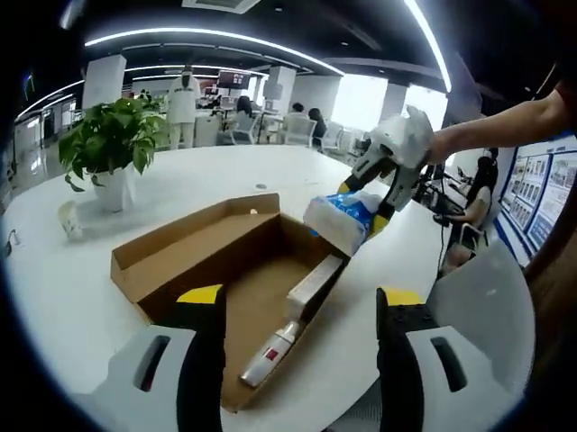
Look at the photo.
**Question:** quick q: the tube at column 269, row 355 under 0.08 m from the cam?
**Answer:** no

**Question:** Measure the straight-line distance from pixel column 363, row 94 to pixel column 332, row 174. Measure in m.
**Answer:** 5.532 m

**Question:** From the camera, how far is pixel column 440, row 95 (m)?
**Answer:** 3.367 m

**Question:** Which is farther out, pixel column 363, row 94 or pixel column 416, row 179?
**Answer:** pixel column 363, row 94

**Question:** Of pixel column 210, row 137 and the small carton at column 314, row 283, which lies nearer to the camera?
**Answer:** the small carton at column 314, row 283

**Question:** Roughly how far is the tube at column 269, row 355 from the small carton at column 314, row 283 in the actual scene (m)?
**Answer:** 0.122 m

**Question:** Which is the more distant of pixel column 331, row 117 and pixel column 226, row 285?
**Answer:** pixel column 331, row 117

